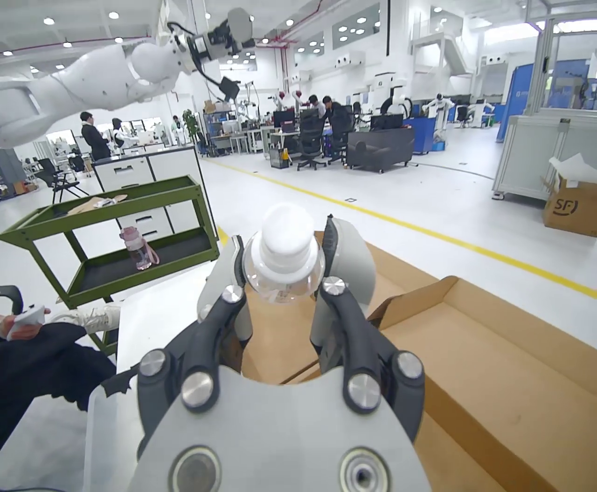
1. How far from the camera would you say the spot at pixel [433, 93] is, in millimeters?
~5400 millimeters
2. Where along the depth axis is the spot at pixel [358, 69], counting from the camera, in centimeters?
~563.3 centimeters
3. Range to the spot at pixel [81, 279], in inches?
~39.3 inches
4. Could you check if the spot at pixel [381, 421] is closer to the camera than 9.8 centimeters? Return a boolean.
True
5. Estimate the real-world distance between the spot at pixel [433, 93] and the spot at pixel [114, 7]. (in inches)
~308.1 inches
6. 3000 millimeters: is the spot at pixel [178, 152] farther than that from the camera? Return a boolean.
False
